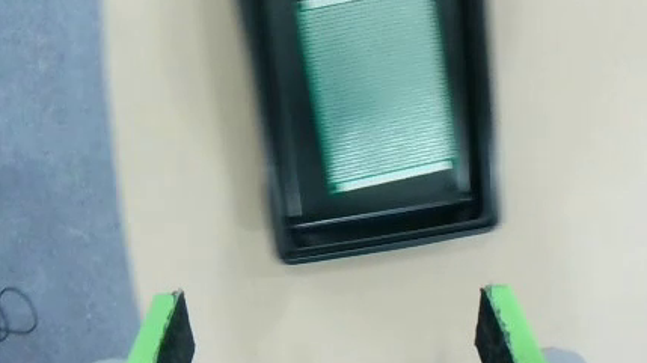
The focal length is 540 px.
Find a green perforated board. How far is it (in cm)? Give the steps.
Location: (371, 44)
Opposite edges: (310, 98), (445, 73)
Apparent size = sqrt((445 - 310)^2 + (98 - 73)^2) = 137 px
Real size: about 8.4 cm
Distance from the camera = focal length * real size / apparent size = 540 * 8.4 / 137 = 33.1 cm
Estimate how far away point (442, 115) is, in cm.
33.2
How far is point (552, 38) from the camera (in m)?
0.328
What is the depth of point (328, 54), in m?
0.320
